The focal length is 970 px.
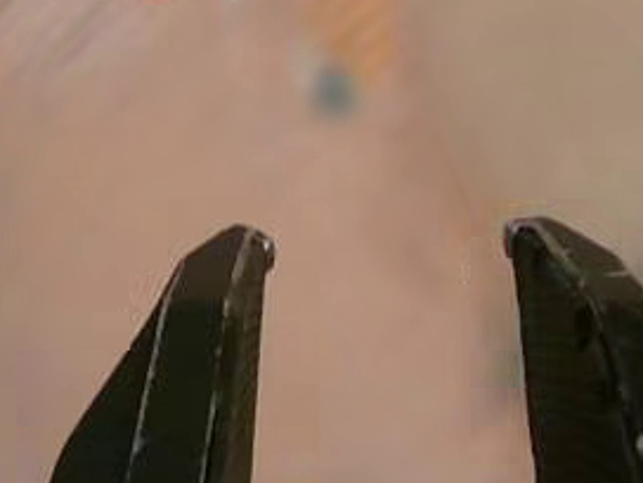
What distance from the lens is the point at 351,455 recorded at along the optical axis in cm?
33.0

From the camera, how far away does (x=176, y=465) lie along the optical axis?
7.5 cm

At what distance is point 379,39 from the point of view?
0.440m

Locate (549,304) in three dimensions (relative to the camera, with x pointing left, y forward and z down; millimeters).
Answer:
(-23, 98, 6)

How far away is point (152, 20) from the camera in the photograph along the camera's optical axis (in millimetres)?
402

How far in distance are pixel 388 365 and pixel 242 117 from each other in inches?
4.51

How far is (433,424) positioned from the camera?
34.1cm

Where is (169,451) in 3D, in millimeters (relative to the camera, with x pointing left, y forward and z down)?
(12, 76, 16)

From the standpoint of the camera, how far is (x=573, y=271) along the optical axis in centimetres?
9.3

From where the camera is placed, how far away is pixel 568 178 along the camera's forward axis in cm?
49.0

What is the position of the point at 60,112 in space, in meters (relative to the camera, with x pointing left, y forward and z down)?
(0.105, 0.386, -0.052)

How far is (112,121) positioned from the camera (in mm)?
382

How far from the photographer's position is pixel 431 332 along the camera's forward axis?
36.3cm
